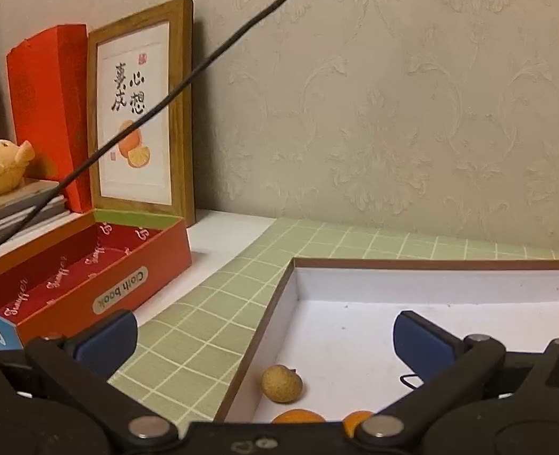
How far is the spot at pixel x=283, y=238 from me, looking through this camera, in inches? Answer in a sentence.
The camera is separated from the spot at pixel x=283, y=238 by 20.0 inches.
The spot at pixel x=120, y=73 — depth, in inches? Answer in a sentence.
The spot at pixel x=120, y=73 has a depth from the camera of 23.6 inches.
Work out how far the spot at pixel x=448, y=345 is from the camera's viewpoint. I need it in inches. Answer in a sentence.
The estimated depth of the spot at pixel x=448, y=345 from the camera is 4.0 inches.
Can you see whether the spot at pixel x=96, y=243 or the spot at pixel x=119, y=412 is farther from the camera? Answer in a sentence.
Of the spot at pixel x=96, y=243 and the spot at pixel x=119, y=412, the one sitting further away is the spot at pixel x=96, y=243.
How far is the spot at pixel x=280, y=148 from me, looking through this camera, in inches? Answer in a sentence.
The spot at pixel x=280, y=148 appears at a camera distance of 22.4 inches.
